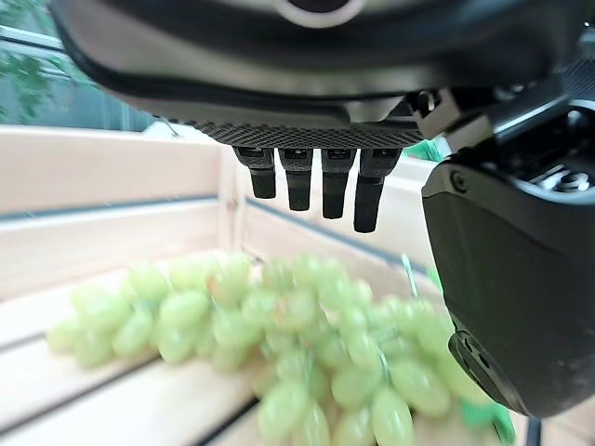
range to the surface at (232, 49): 0.045 m
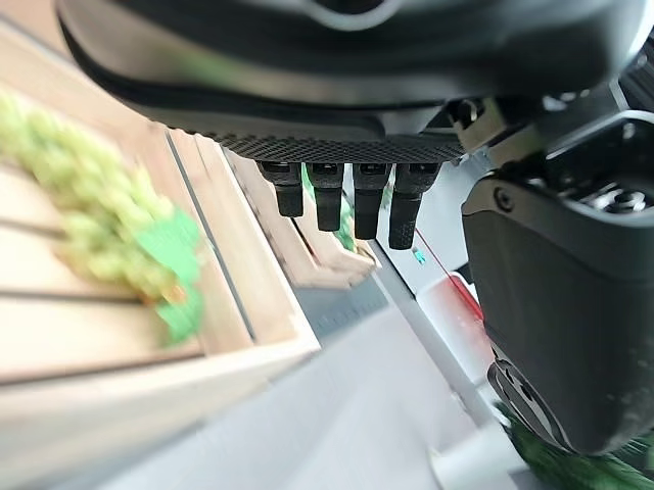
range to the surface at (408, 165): 0.112 m
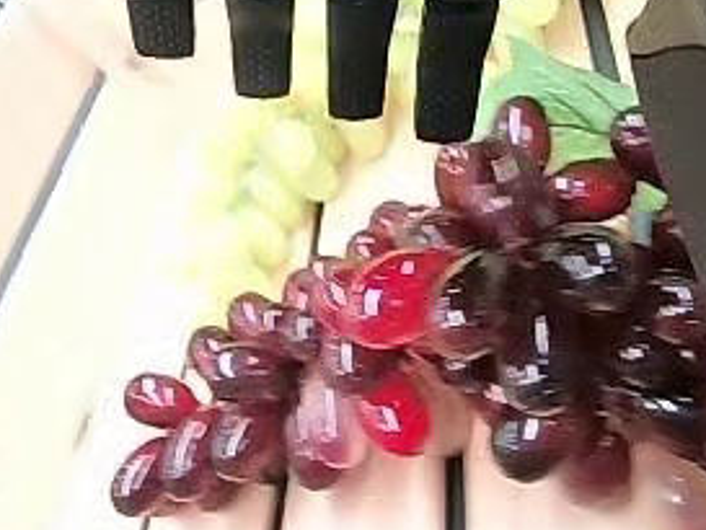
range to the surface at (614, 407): 0.209 m
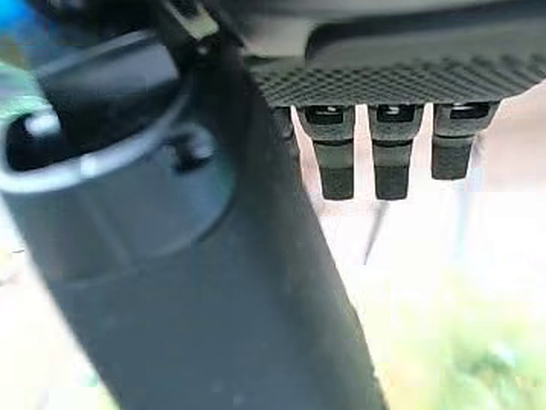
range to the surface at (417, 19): 0.052 m
